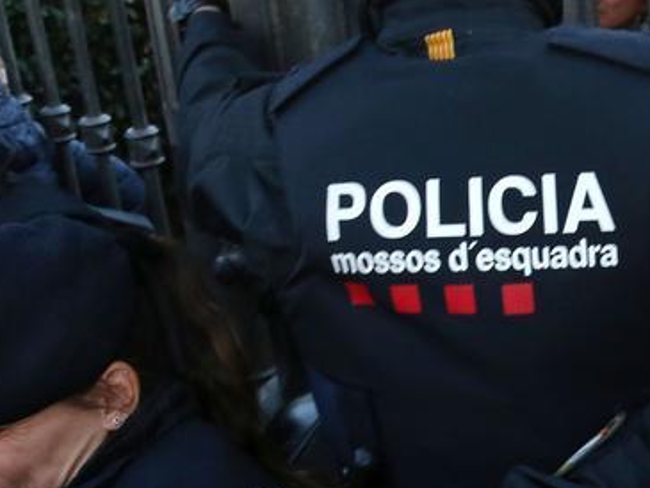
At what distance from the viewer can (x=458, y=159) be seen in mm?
2025

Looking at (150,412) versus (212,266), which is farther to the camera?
(212,266)

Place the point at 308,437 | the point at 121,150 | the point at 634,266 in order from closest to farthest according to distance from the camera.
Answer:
the point at 634,266 < the point at 308,437 < the point at 121,150

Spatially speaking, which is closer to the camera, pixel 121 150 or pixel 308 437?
pixel 308 437

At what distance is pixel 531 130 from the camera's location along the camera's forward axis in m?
2.00

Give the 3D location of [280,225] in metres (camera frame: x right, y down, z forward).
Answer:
(-0.06, -0.03, 2.22)

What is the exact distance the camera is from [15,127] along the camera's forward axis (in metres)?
3.60

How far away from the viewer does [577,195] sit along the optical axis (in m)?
1.98

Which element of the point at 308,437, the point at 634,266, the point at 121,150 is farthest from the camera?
the point at 121,150

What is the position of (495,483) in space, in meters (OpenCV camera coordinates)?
(0.25, 0.34, 2.16)

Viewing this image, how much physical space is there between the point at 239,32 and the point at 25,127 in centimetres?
126

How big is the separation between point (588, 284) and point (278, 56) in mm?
762

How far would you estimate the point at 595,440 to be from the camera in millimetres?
1912

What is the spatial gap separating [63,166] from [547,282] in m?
1.80

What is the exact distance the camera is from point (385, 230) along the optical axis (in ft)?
6.79

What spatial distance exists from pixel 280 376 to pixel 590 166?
29.8 inches

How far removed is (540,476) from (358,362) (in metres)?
0.42

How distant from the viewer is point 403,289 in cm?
208

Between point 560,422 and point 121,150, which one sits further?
point 121,150

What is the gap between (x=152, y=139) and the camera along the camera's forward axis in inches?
126

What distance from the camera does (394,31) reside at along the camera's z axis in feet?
6.92

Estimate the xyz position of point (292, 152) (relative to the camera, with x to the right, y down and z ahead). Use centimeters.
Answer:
(-4, -13, 215)

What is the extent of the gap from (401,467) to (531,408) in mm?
244
